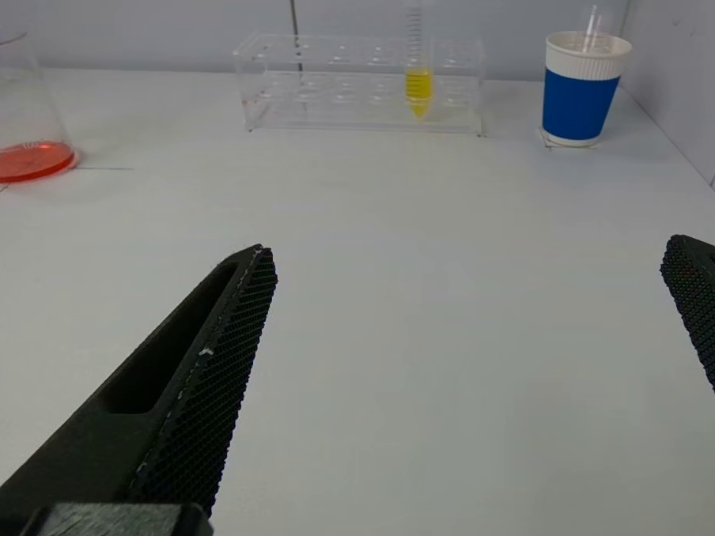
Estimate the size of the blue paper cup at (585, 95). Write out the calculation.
Actual span ~ 8.9 cm
Edge pixels: (582, 146), (588, 51)
Apparent span = sqrt((588 - 582)**2 + (146 - 51)**2) = 95 px
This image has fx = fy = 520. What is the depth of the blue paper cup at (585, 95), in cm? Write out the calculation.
Depth = focal length * actual span / apparent span = 520 * 8.9 / 95 = 48.7 cm
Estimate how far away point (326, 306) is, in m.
0.31
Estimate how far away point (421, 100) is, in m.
0.51
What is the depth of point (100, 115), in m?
0.54
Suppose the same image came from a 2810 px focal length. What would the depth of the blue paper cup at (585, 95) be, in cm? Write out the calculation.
Depth = focal length * actual span / apparent span = 2810 * 8.9 / 95 = 263.3 cm
